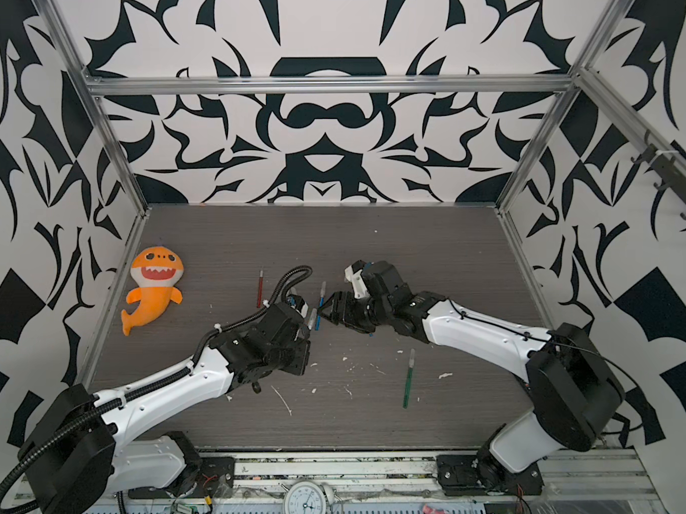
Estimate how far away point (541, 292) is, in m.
1.09
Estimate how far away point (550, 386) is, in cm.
44.3
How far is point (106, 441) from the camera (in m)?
0.41
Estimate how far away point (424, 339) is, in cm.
63.7
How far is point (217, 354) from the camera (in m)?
0.57
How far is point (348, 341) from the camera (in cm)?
93.4
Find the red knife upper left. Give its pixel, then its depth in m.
(259, 290), 1.024 m
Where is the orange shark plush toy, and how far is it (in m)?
(156, 271), 0.971 m
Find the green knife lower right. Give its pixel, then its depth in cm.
(410, 370), 88.8 cm
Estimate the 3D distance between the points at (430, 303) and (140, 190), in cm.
97.7
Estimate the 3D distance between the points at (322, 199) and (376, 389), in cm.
62.7
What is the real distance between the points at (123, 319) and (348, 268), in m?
0.56
